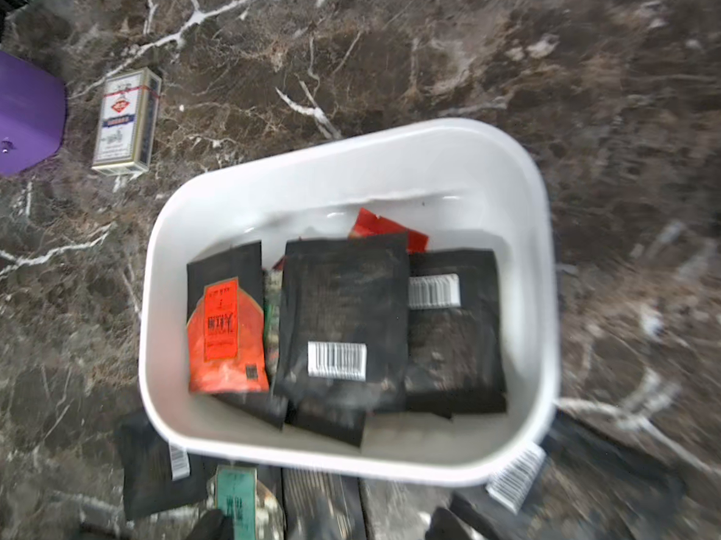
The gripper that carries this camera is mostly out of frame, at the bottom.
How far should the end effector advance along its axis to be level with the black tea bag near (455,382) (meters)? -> 0.122 m
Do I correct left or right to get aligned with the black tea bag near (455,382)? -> right
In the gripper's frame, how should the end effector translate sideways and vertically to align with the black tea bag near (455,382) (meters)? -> right: 0.074 m and down: 0.059 m
